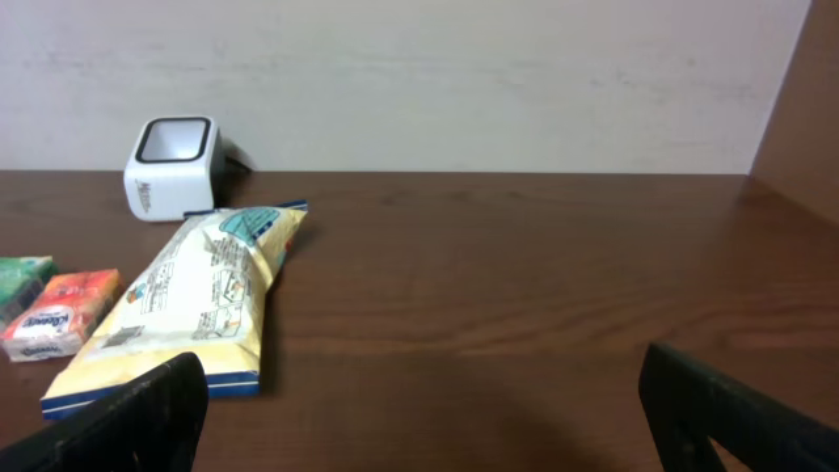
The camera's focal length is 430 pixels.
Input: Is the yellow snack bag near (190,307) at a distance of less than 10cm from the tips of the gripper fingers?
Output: No.
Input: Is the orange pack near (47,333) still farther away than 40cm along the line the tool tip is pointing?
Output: No.
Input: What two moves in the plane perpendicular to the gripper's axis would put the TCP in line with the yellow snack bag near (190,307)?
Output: Left: 6.4in, then down: 4.0in.
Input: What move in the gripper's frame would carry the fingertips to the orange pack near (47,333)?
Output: Left: 10.1in, then down: 4.5in, then forward: 6.4in.
